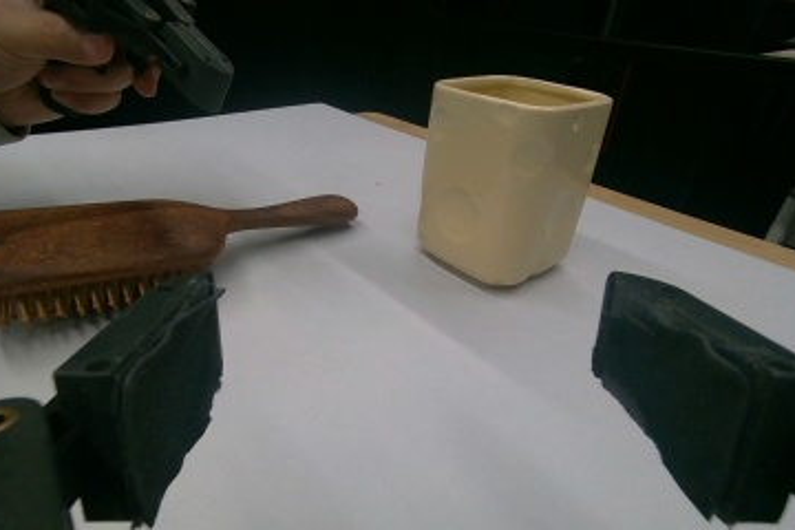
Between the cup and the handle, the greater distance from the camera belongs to the handle.
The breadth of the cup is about 97 mm.
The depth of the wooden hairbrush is 226 mm.
